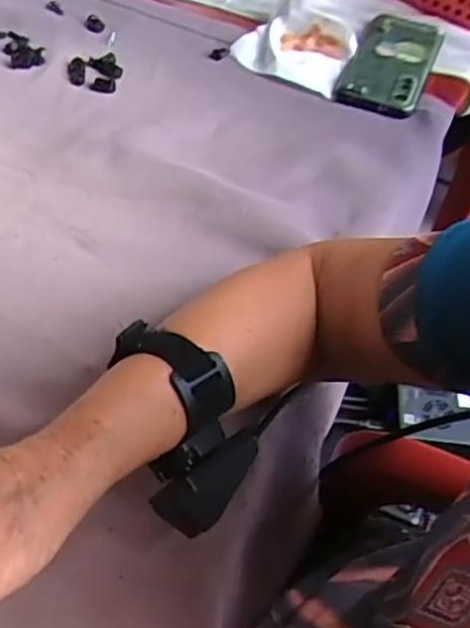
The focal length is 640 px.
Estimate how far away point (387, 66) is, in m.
0.63
